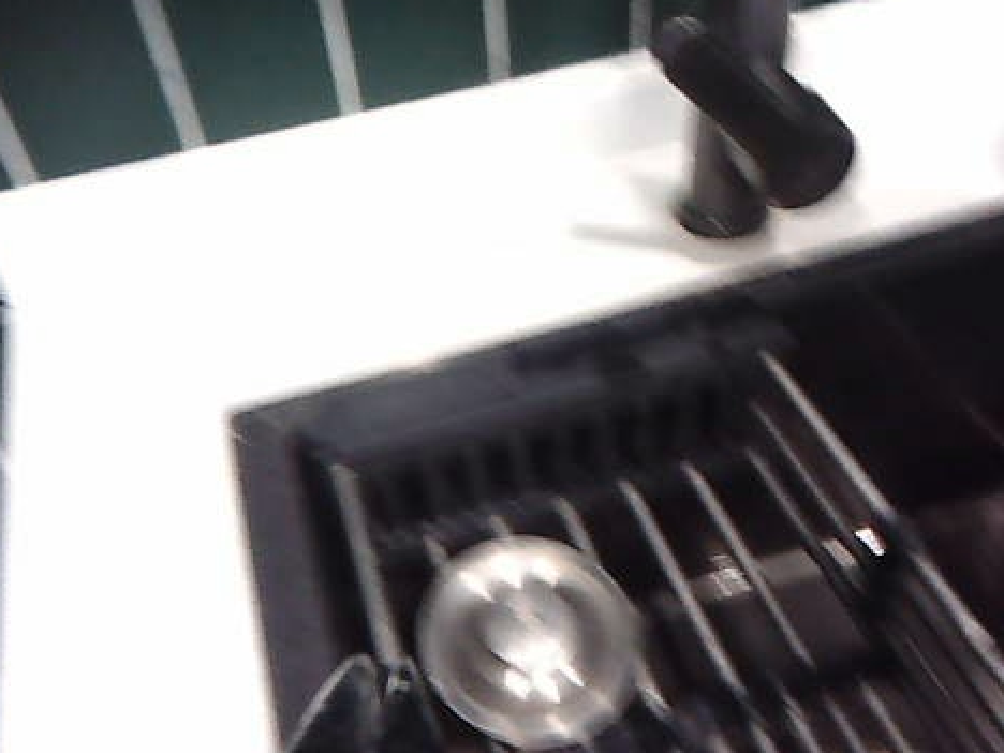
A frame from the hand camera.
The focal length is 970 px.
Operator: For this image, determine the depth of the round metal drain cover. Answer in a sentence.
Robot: The camera is separated from the round metal drain cover by 38.6 centimetres.
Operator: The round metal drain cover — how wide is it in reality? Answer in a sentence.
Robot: The span of the round metal drain cover from edge to edge is 9.1 centimetres.
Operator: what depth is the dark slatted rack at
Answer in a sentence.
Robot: The dark slatted rack lies at roughly 37.0 centimetres from the camera.
